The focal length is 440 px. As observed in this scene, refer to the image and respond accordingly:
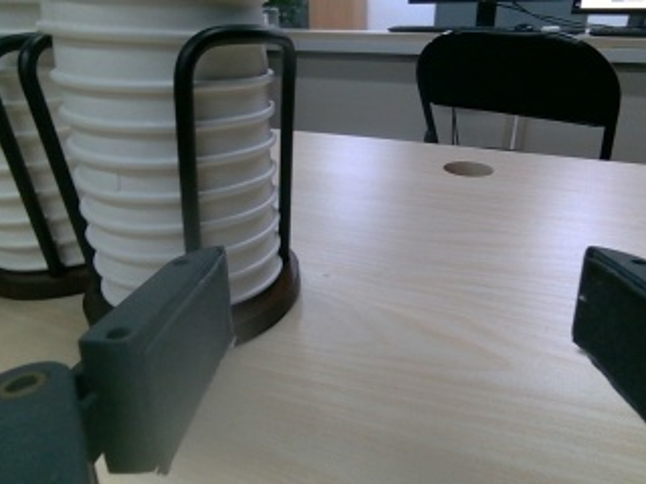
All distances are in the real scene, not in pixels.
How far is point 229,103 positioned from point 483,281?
0.165m

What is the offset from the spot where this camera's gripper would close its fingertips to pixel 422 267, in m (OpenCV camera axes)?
(0.042, 0.009, 0.152)

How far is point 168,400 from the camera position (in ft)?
0.245

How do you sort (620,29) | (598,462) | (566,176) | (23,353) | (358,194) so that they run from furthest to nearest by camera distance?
(620,29), (566,176), (358,194), (23,353), (598,462)

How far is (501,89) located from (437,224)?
0.726m

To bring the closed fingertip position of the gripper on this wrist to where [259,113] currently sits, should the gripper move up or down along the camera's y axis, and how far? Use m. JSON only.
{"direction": "up", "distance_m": 0.061}

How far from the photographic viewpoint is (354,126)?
5.596ft

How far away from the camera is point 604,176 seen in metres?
0.398

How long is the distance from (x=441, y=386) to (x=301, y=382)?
58mm

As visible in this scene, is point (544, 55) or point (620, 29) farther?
point (620, 29)

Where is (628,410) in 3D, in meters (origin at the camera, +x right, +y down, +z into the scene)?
(0.118, 0.065, 0.158)

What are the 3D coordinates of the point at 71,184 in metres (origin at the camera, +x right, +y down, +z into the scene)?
(-0.112, -0.026, 0.208)

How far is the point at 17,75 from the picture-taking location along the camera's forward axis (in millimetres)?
210

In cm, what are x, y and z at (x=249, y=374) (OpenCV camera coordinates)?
(-3.1, 5.6, 19.1)

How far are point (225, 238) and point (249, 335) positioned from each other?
1.87 inches

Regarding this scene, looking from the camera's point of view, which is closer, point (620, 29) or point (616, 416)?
point (616, 416)

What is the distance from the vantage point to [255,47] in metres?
0.179

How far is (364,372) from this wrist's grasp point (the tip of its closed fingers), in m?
0.090

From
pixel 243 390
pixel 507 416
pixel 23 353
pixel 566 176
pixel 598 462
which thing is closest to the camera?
pixel 598 462

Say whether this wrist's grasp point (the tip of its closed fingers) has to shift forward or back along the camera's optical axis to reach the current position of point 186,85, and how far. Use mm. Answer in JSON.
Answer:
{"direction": "forward", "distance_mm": 44}

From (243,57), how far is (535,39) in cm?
80.4

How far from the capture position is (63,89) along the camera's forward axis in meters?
0.174

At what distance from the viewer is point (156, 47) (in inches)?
6.14

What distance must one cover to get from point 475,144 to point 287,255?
1.439m

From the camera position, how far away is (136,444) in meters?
0.071

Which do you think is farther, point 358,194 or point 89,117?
point 358,194

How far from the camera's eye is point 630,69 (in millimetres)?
1229
